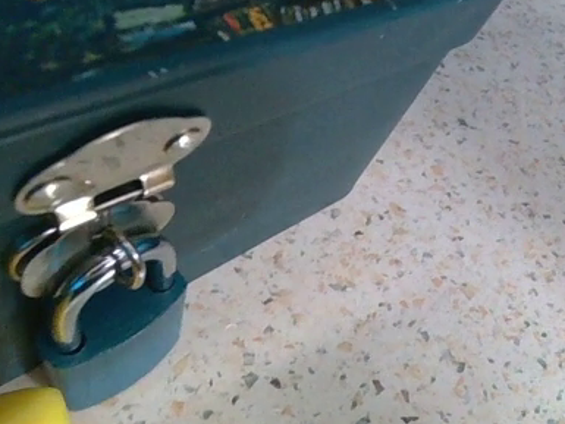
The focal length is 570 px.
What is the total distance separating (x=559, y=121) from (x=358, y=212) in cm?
10.7

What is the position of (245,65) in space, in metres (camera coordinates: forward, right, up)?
(0.067, -0.004, 0.017)

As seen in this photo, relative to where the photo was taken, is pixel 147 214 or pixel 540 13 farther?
pixel 540 13

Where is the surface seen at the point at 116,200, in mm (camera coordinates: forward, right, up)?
(75, -21, 2)

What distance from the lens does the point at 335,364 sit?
0.422 feet

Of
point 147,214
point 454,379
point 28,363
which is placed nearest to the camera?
point 147,214

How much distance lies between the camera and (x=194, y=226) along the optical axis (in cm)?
10.4

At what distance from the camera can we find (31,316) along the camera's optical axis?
0.091 m

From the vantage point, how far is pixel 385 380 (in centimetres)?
13.0

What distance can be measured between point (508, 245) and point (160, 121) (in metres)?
0.131

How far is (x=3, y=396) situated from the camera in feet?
0.292

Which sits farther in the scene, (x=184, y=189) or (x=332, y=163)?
(x=332, y=163)

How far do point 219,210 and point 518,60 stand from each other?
0.558 ft

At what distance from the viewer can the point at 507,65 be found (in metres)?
0.218

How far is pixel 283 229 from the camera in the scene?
0.142 metres

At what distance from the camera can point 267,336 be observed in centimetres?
12.8

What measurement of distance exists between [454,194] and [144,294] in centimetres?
10.6
